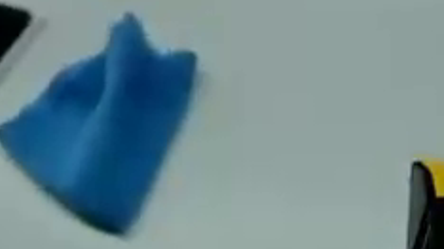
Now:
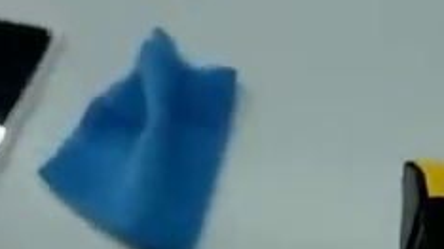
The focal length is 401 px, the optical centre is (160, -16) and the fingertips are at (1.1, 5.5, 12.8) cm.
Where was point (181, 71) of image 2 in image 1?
[146, 54]
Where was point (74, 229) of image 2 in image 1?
[22, 190]
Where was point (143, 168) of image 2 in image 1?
[94, 137]
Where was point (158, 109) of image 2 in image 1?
[115, 83]
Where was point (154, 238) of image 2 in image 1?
[96, 207]
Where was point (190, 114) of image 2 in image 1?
[149, 94]
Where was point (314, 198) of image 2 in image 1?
[266, 187]
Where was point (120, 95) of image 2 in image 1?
[84, 70]
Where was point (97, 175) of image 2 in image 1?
[51, 142]
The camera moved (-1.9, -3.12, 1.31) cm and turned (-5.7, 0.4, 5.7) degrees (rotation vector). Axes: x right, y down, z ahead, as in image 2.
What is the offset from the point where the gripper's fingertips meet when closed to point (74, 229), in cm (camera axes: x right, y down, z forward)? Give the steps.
Match in image 1: (22, 190)
Lens distortion: too large to triangulate
Estimated depth ≈ 18.0 cm
Right of the camera ≈ -4.5 cm
Down from the camera ≈ 12.9 cm
Offset = (right, down, depth) - fingertips = (-4.5, 12.9, 18.0) - (1.1, 5.5, 12.8) = (-5.6, 7.4, 5.2) cm
Would closing now pinch that exact spot? no
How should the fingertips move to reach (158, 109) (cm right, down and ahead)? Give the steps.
Match in image 1: (115, 83)
Lens distortion: small
Corrected for the turn = (115, 83) rotated by (5.7, -0.4, -5.7) degrees = (121, 46)
Shift in y = 46 - 109 = -63 px
Pixels from centre = 46 - (-16) = 62 px
Depth = (focal length × move down - pixels from centre × move ahead) / shift = (401 × (-3.12) - 62 × 1.31) / (-63) = (-1251.12 - 81.22) / (-63) = -1332.34 / (-63) = 21.1 cm
Right of the camera ≈ -0.1 cm
Down from the camera ≈ 6.8 cm
Offset = (right, down, depth) - fingertips = (-0.1, 6.8, 21.1) - (1.1, 5.5, 12.8) = (-1.2, 1.3, 8.3) cm
Would closing now pinch that exact spot? no
